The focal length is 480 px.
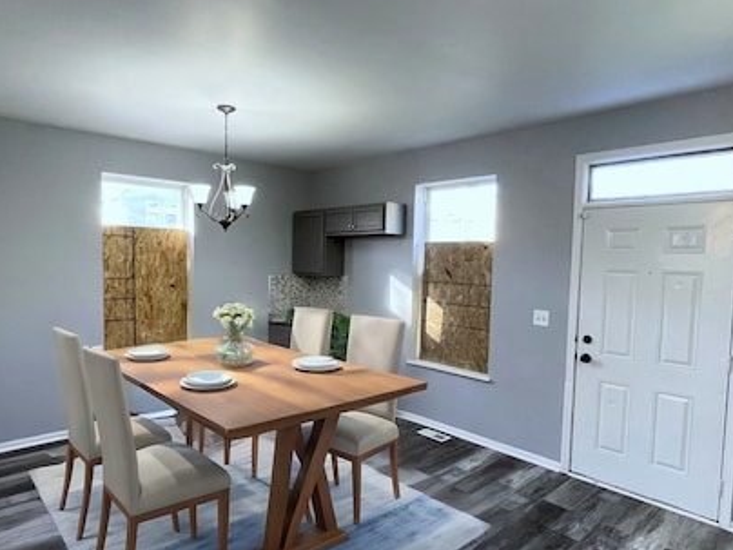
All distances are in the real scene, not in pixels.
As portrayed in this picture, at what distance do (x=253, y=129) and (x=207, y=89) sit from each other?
0.90 metres

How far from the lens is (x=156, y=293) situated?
14.5ft

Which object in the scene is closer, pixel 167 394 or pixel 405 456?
pixel 167 394

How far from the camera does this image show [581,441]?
350 cm

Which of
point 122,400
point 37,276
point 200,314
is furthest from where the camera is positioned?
point 200,314

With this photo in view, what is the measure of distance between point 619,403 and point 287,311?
326cm

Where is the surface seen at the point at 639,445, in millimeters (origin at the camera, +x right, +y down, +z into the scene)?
(1774, 1125, 3243)

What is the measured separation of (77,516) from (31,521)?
229 millimetres

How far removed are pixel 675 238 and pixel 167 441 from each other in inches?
128

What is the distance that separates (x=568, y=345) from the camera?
3.55m

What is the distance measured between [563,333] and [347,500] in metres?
1.92

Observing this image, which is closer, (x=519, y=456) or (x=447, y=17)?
(x=447, y=17)

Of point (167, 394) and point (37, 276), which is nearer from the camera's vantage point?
point (167, 394)

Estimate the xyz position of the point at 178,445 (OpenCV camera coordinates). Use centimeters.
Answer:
(-98, 89, 244)

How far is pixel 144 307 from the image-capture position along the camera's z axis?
4.36 metres

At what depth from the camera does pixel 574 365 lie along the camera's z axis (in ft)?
11.6

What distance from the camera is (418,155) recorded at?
14.9ft

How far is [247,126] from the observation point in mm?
3722

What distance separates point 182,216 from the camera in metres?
4.59

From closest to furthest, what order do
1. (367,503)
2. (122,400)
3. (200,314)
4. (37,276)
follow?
1. (122,400)
2. (367,503)
3. (37,276)
4. (200,314)

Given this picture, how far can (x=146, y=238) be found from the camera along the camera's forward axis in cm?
434

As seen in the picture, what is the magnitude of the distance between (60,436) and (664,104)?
16.2 ft

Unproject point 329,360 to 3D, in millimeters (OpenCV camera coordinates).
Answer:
(-243, 540, 3004)
